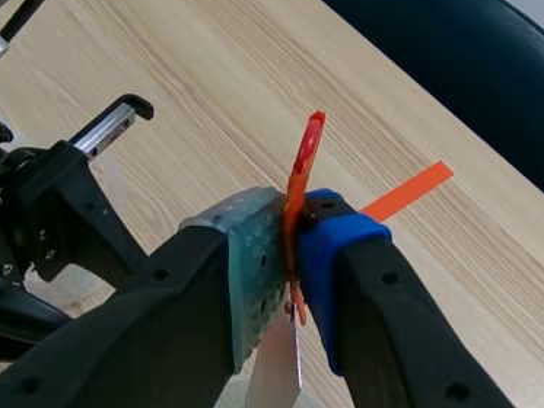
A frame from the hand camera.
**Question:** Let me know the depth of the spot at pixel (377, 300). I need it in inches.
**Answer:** 3.3

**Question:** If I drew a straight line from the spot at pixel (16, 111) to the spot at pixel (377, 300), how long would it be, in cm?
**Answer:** 47.9

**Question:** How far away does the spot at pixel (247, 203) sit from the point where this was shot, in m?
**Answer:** 0.119

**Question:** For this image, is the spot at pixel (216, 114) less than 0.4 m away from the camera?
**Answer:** no

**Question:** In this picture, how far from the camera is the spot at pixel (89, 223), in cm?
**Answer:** 21.5

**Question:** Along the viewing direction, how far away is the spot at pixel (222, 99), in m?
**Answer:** 0.539

